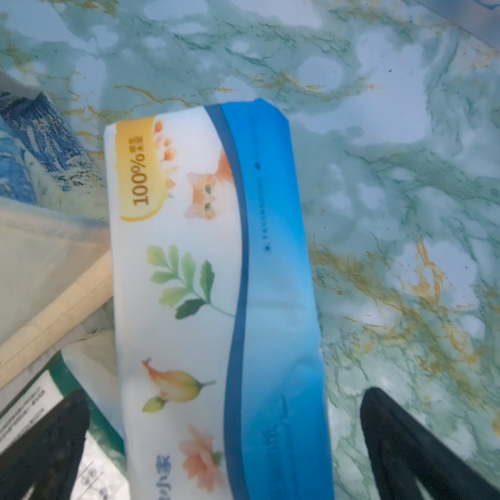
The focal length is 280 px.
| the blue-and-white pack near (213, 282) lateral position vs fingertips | 0.2 centimetres to the left |
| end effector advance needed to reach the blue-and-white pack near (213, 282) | 0.8 centimetres |
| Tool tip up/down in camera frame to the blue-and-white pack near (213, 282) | Up |
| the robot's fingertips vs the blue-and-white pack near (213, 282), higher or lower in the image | Lower |
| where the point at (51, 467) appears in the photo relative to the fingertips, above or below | Below |
